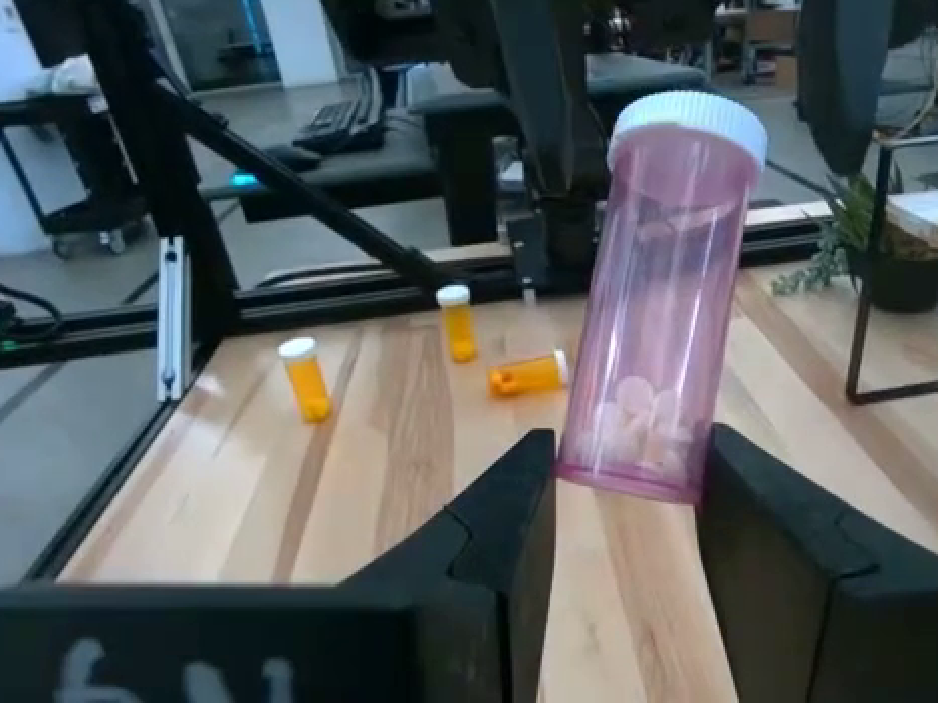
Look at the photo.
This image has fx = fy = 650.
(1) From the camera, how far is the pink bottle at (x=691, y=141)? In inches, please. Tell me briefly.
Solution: About 4.1 in from the camera.
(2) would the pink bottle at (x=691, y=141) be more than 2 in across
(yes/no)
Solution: no
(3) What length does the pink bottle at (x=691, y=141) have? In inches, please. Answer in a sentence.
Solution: It comes to about 2.5 in.
